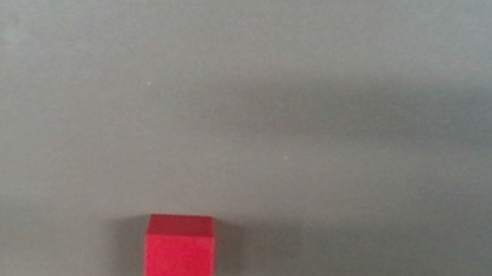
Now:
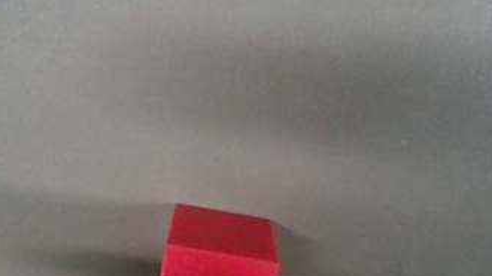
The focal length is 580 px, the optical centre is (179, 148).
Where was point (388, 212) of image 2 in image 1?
[285, 206]
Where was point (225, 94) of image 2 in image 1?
[176, 146]
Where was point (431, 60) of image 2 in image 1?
[294, 112]
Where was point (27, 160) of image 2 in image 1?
[59, 201]
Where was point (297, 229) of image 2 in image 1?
[232, 223]
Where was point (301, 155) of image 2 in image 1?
[227, 178]
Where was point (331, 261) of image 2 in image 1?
[256, 242]
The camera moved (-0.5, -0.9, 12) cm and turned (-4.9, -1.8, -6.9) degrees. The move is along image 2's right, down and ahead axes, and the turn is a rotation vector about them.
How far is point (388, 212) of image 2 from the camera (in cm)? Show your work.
Same point in image 1: (285, 206)
Lens distortion: small
With the camera's turn undone = (285, 206) rotated by (4.9, 1.8, 6.9) degrees = (298, 170)
Shift in x = 298 - 388 = -90 px
Pixels from centre = 298 - 179 = 119 px
Depth = (focal length × move right - pixels from centre × move ahead) / shift = (580 × (-0.5) - 119 × 12) / (-90) = (-290 - 1428) / (-90) = -1718 / (-90) = 19.1 cm
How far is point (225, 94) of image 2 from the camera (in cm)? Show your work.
Same point in image 1: (176, 146)
Lens distortion: small
With the camera's turn undone = (176, 146) rotated by (4.9, 1.8, 6.9) degrees = (197, 97)
Shift in x = 197 - 225 = -28 px
Pixels from centre = 197 - 179 = 18 px
Depth = (focal length × move right - pixels from centre × move ahead) / shift = (580 × (-0.5) - 18 × 12) / (-28) = (-290 - 216) / (-28) = -506 / (-28) = 18.1 cm
